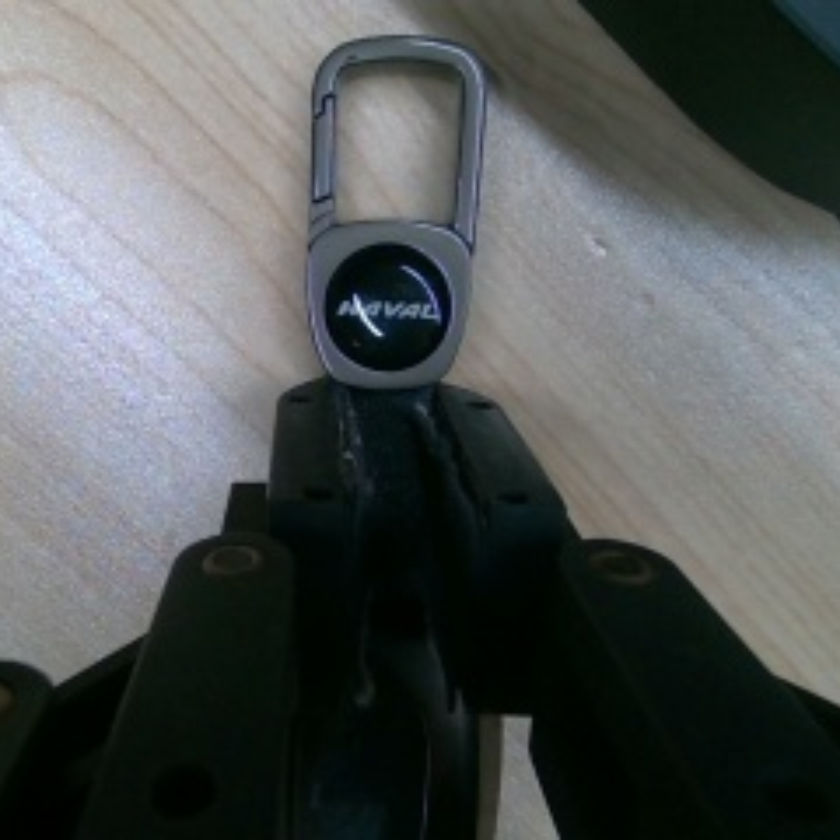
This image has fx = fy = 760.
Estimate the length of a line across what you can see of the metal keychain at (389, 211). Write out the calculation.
Real span: about 2.1 cm
Edges: (313, 209), (474, 214)
Apparent span = sqrt((474 - 313)^2 + (214 - 209)^2) = 161 px
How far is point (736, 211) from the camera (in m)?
0.100
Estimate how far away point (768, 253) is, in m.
0.102
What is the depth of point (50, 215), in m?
0.102
